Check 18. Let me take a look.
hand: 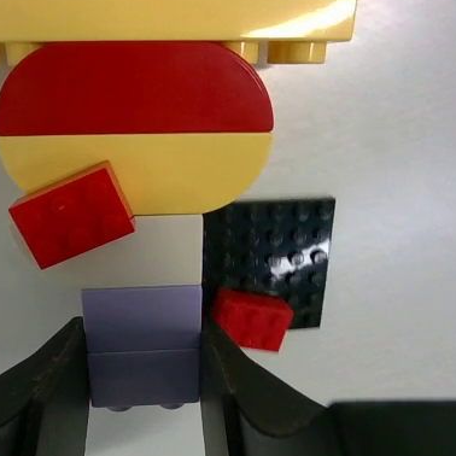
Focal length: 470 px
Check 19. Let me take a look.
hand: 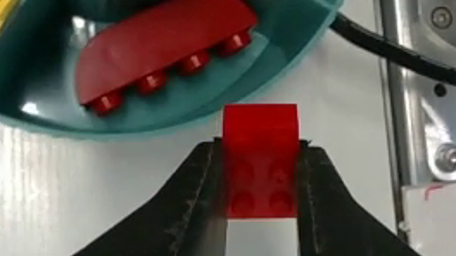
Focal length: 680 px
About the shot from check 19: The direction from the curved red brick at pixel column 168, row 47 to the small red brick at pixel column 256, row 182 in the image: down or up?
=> Down.
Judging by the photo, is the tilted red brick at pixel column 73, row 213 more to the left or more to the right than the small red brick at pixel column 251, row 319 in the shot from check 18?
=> Left.
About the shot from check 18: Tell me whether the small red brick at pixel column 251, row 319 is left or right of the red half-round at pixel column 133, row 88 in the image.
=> Right.
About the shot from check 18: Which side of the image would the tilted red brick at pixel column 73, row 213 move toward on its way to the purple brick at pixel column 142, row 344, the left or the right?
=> Right.
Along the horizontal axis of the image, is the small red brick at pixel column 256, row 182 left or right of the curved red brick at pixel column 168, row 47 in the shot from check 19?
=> Right.
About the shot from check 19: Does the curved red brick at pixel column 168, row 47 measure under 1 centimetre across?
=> No.
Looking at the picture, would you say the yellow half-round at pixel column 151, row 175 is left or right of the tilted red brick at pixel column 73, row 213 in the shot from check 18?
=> Right.
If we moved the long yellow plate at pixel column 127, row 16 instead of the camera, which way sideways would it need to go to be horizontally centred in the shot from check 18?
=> Right.
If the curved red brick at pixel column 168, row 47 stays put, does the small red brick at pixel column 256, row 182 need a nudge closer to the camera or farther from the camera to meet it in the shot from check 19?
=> Farther.
